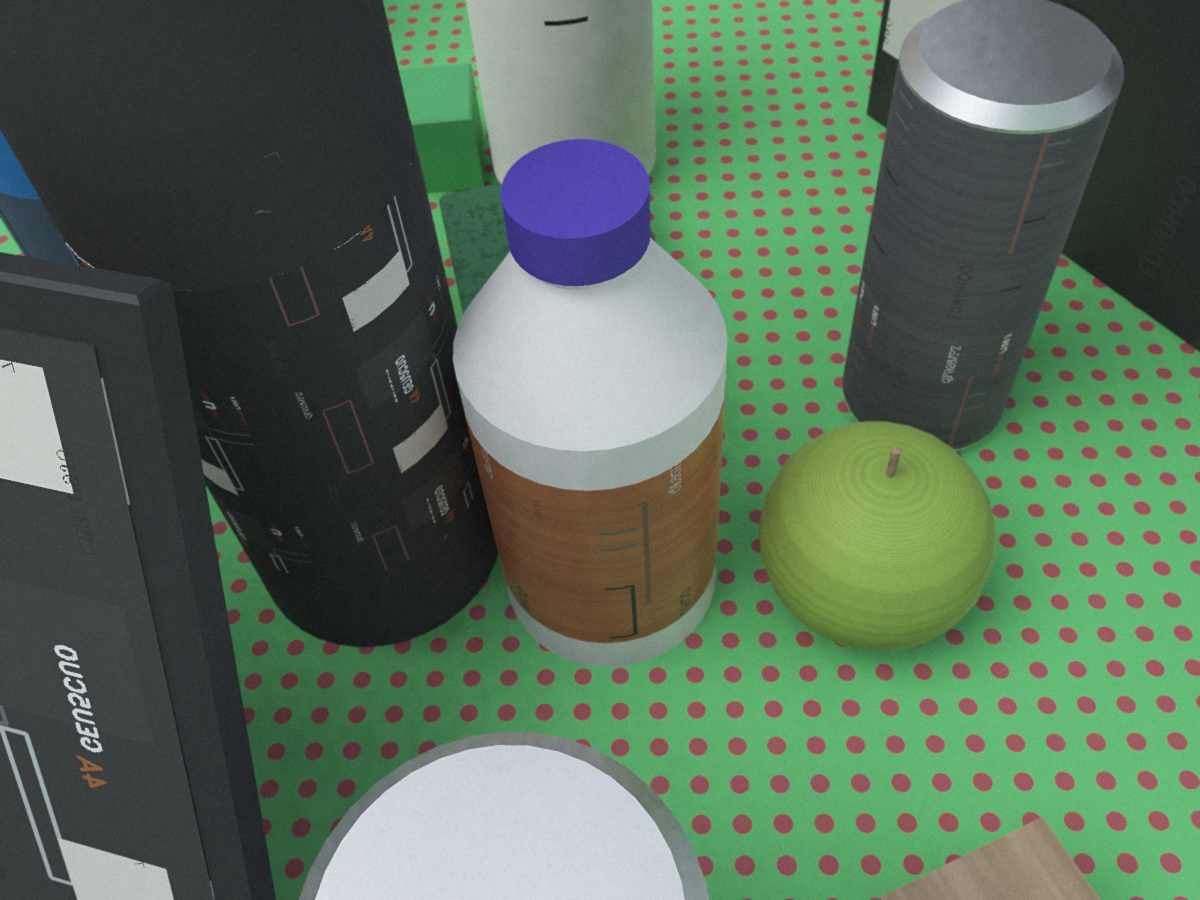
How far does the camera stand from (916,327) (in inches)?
12.80

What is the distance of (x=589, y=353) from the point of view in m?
0.240

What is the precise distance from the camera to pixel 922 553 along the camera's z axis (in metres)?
0.289

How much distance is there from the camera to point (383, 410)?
26.5 centimetres

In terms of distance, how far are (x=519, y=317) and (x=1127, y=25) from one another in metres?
0.231

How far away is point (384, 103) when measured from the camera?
8.69 inches

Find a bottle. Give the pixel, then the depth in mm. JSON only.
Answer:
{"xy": [595, 411], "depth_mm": 245}

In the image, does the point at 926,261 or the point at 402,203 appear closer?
the point at 402,203

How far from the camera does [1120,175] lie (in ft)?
1.247

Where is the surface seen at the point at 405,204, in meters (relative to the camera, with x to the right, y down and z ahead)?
(-0.041, -0.051, 0.239)

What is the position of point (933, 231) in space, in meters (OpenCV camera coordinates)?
(0.086, -0.057, 0.297)

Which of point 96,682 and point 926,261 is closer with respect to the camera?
point 96,682

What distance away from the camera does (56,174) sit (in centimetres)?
20.3

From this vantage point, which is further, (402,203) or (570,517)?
(570,517)

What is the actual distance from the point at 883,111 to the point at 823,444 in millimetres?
212

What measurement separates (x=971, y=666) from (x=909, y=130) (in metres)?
0.150

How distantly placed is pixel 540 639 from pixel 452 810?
150mm

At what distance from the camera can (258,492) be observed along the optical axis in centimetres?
27.7
